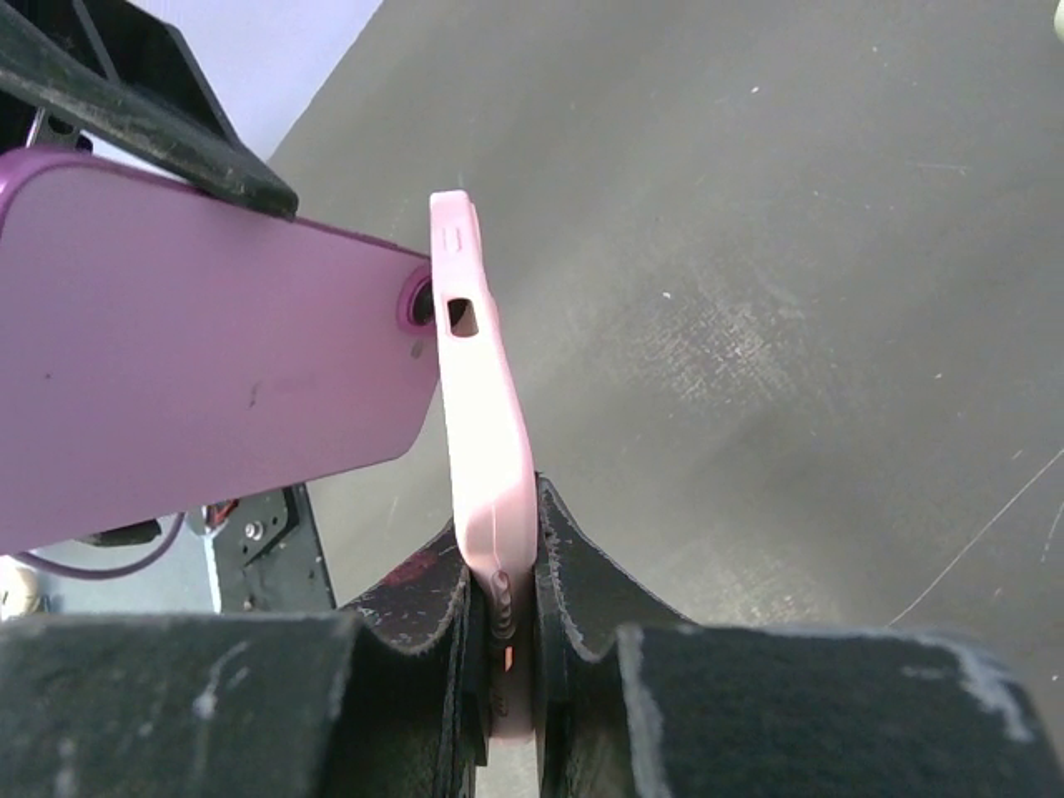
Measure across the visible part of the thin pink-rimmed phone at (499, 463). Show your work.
Actual span ~ 1.2 cm
Endpoints: (450, 468), (531, 461)
Apparent span = sqrt((531 - 450)**2 + (468 - 461)**2) = 81 px
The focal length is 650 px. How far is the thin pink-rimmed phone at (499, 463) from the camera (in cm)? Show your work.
Depth = focal length * actual span / apparent span = 650 * 1.2 / 81 = 9.6 cm
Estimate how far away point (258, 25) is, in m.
0.568
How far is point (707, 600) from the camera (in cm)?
27.6
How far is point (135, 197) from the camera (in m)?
0.105
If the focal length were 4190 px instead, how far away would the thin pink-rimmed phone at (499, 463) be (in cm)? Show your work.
Depth = focal length * actual span / apparent span = 4190 * 1.2 / 81 = 62.1 cm
